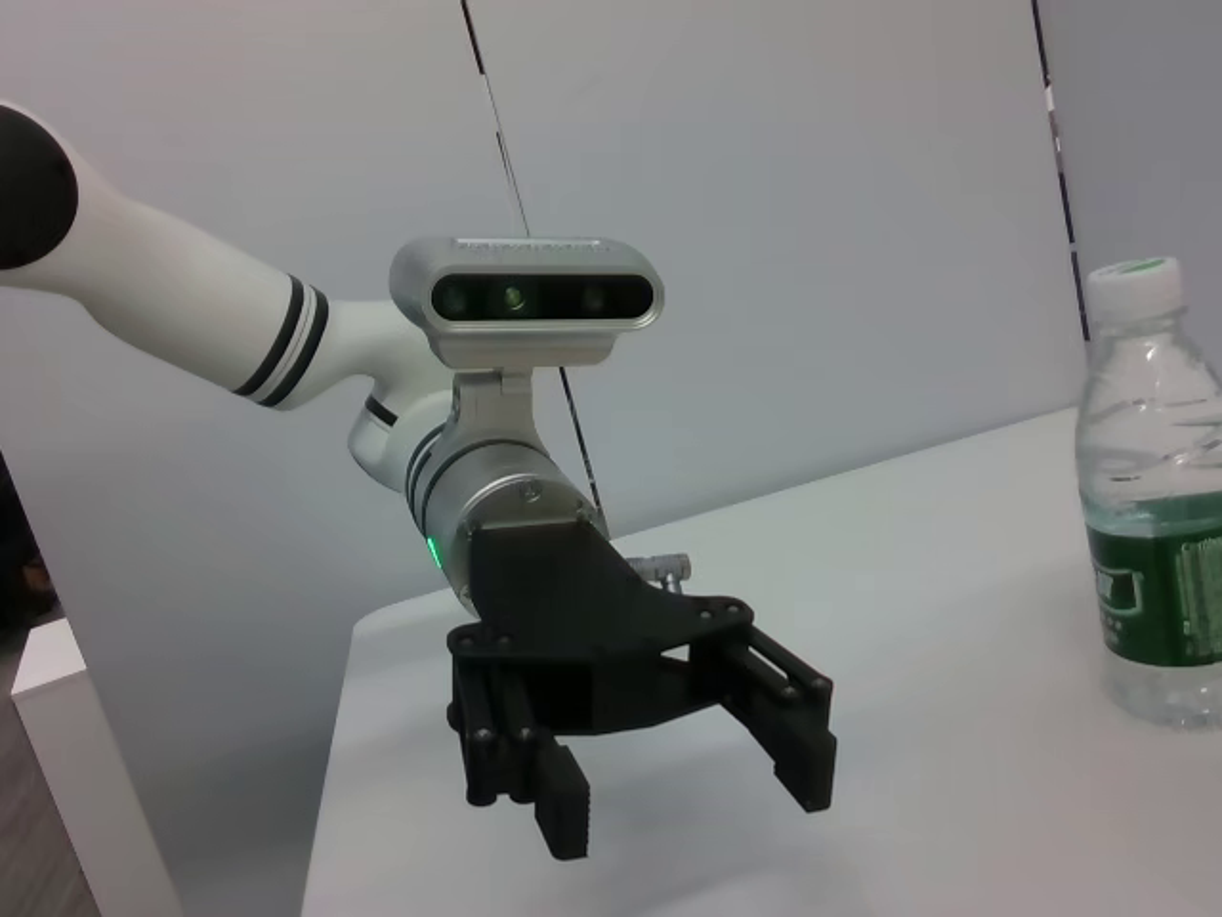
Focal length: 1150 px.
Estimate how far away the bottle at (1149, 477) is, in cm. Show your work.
True size ≈ 17.8 cm
Opposite edges: (1149, 260), (1149, 721)
Apparent size = 721 − 260 = 461 px
Distance = focal length × true size ÷ apparent size = 1150 × 17.8 ÷ 461 = 44.4 cm
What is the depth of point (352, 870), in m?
0.503
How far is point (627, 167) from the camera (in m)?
0.831
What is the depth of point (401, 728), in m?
0.632
